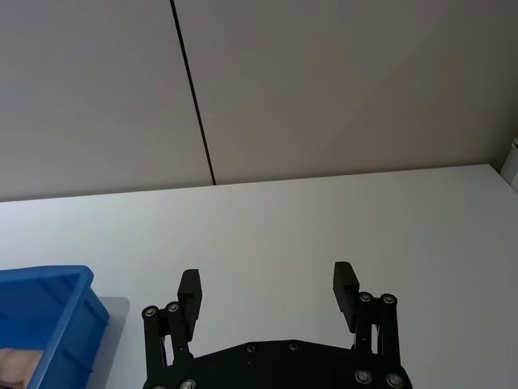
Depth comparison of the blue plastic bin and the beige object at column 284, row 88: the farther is the beige object.
